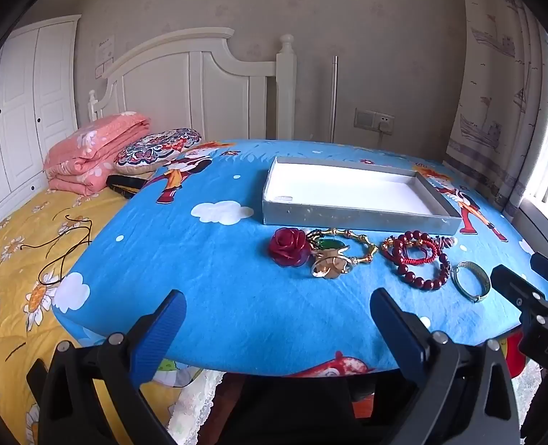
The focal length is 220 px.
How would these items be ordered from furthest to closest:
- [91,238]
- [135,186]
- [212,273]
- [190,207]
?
[135,186], [91,238], [190,207], [212,273]

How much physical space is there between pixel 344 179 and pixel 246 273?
0.27m

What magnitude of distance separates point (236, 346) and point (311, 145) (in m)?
0.55

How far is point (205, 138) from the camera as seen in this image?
3.369ft

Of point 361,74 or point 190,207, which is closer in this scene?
point 190,207

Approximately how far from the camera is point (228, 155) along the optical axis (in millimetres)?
492

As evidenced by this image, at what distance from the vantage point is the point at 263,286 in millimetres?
197

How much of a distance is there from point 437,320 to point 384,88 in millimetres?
919

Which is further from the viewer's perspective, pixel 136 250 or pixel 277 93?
pixel 277 93

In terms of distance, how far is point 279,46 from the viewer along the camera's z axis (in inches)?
29.18

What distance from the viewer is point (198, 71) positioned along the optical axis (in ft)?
2.76

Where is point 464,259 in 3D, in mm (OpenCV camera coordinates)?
(258, 47, 215)

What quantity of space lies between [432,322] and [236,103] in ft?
3.36

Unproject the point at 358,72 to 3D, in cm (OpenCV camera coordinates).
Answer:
(34.2, -62.5, 71.8)

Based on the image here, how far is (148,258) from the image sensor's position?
0.730ft

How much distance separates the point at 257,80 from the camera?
2.666 feet

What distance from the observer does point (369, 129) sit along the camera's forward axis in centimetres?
83.8

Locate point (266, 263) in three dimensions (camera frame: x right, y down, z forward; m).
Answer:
(-0.008, 0.041, 0.222)

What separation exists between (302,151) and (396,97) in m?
0.60

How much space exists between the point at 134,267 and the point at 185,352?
122mm

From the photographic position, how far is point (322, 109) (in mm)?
853

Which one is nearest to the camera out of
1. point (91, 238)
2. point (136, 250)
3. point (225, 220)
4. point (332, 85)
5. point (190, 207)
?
point (136, 250)
